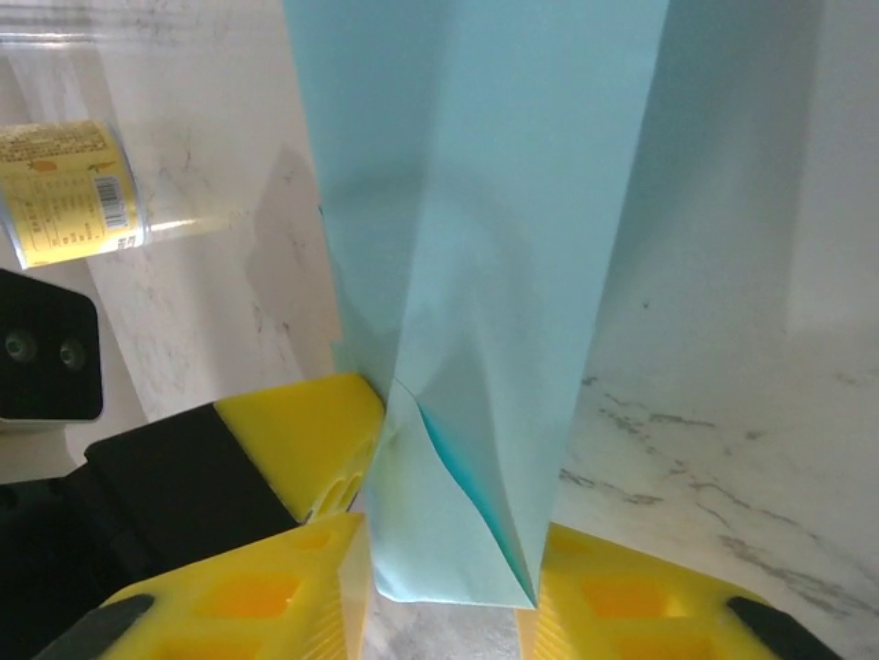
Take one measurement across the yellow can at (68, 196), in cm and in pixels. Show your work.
Real size: about 7.0 cm
Edges: (54, 124), (80, 256)
Apparent size = sqrt((80 - 54)^2 + (256 - 124)^2) = 135 px
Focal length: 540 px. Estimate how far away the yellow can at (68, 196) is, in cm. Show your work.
Distance from the camera = focal length * real size / apparent size = 540 * 7.0 / 135 = 28.0 cm
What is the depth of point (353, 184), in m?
0.128
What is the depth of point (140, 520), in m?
0.120
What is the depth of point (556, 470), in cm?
9.6
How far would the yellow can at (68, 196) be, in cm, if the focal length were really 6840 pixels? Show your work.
Distance from the camera = focal length * real size / apparent size = 6840 * 7.0 / 135 = 354.7 cm
